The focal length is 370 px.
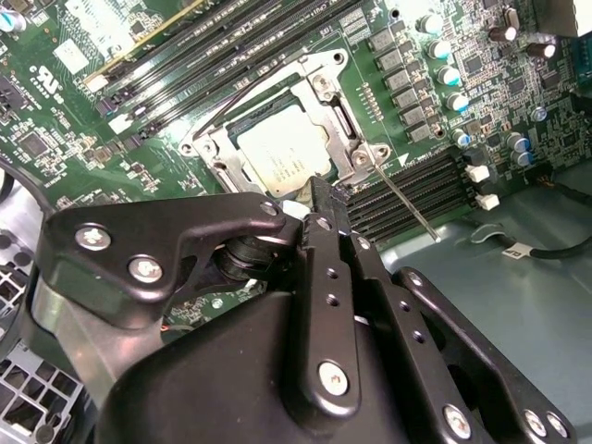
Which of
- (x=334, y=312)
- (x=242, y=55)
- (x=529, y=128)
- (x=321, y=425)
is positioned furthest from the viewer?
(x=529, y=128)

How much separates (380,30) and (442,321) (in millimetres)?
138

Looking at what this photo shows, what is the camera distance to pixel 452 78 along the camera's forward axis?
0.18 meters

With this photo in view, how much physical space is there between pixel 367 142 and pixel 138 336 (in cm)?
16.3

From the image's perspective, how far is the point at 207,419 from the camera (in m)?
0.06

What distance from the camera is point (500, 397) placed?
0.268 ft

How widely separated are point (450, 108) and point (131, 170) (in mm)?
179

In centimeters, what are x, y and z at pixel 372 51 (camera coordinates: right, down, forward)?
(3.8, -8.3, 17.9)

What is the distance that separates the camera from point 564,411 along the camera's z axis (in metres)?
0.13

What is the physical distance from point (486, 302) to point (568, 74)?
0.12 metres

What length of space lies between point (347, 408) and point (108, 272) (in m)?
0.05

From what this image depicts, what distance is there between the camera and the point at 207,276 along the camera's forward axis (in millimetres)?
111

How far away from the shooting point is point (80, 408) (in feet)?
0.86

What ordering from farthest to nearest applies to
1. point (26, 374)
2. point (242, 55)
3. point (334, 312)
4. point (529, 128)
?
point (26, 374)
point (529, 128)
point (242, 55)
point (334, 312)

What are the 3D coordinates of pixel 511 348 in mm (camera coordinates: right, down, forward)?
(93, 55, 156)

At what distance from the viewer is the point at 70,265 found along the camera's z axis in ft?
0.22

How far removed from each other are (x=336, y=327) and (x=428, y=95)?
6.10 inches

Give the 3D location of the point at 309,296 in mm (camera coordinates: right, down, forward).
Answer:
(3, 17, 83)

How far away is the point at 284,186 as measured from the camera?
207mm

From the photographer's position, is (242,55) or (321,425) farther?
(242,55)

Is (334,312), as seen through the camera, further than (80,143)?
No

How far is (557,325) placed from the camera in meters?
0.15

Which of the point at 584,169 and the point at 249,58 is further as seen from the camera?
the point at 584,169
